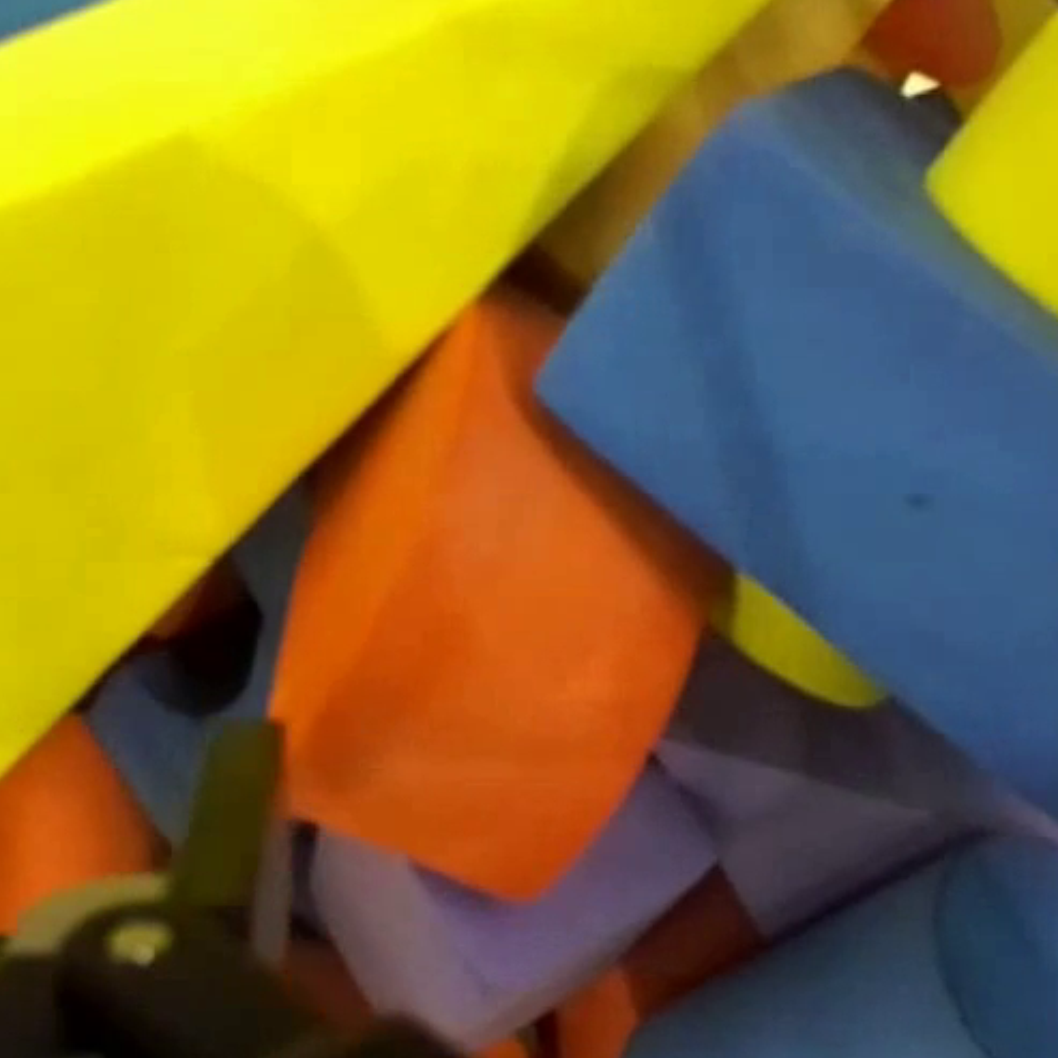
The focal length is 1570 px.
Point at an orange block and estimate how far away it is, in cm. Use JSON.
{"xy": [501, 584], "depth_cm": 16.7}
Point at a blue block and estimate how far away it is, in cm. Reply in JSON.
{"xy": [1044, 531], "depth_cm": 15.4}
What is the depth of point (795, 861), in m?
0.211
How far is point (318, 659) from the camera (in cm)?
17.3
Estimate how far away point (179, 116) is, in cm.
14.7
